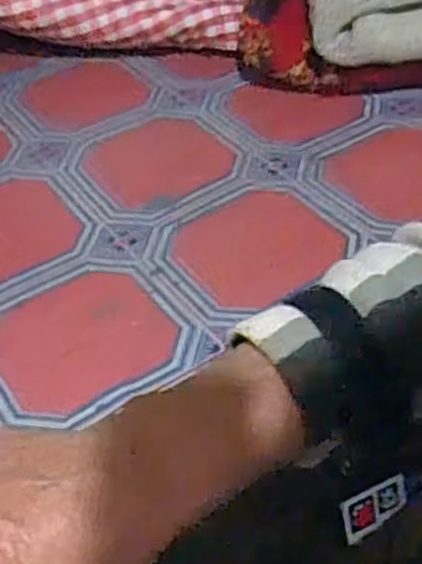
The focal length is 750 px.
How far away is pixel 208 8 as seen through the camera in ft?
2.860

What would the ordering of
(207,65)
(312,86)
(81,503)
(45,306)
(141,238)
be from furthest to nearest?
(207,65)
(312,86)
(141,238)
(45,306)
(81,503)

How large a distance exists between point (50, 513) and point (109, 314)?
324mm

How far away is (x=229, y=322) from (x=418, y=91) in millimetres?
388

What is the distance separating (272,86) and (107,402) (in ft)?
1.456

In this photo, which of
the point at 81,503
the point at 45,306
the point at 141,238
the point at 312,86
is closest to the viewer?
the point at 81,503

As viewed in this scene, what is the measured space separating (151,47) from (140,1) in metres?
0.050

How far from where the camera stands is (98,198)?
704 millimetres

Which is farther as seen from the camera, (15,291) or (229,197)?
(229,197)

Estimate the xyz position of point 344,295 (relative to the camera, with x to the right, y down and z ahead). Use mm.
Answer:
(62, 6, 345)

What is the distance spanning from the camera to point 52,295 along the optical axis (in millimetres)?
605

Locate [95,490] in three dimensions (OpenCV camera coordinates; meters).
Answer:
(-0.044, 0.080, 0.287)

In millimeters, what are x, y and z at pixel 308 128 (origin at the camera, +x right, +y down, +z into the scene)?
(120, -187, 916)

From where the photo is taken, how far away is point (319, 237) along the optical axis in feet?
2.072

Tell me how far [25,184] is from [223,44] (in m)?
0.297

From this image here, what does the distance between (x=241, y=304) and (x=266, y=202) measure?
0.127m

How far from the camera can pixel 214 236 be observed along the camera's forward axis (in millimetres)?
651

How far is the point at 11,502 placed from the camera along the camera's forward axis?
27.7 cm

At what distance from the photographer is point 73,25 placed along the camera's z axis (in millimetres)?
861

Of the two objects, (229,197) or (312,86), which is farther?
(312,86)

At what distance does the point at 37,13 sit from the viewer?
2.769 ft

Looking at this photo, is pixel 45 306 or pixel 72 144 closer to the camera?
pixel 45 306

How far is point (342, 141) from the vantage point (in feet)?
2.428
